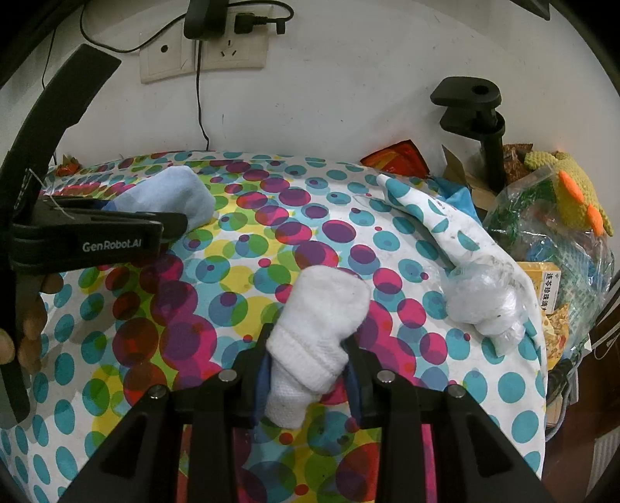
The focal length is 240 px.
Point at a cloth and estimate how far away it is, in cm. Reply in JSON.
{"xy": [326, 306], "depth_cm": 9.4}
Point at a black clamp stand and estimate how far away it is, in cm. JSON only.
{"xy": [472, 100], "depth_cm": 14.1}
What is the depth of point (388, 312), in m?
0.147
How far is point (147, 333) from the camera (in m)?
0.118
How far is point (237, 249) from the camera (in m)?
0.169
